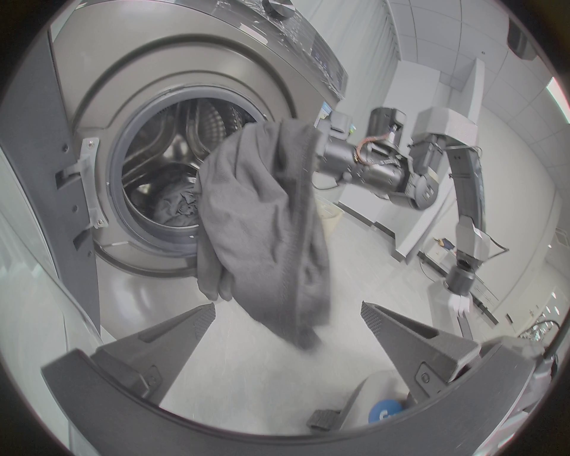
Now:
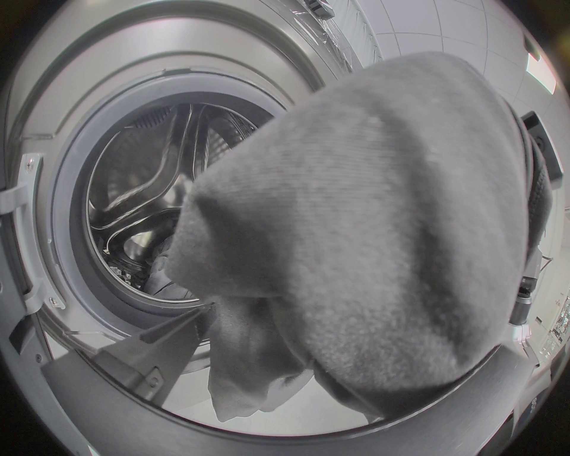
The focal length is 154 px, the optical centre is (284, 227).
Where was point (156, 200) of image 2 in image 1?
[158, 157]
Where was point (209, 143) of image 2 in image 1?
[200, 111]
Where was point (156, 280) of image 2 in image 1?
[160, 216]
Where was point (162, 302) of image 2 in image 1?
[166, 227]
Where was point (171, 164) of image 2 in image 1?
[169, 128]
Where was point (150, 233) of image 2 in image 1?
[152, 184]
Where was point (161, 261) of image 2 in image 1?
[162, 204]
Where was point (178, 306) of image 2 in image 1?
[177, 230]
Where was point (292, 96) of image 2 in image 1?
[251, 88]
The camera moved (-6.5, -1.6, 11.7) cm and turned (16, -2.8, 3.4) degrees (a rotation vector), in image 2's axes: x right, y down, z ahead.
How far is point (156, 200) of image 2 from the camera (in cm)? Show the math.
Match in image 1: (158, 157)
Lens distortion: too large to triangulate
Depth by eye ≈ 29.3 cm
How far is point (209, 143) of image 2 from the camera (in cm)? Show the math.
Match in image 1: (200, 111)
Lens distortion: too large to triangulate
Depth by eye ≈ 35.0 cm
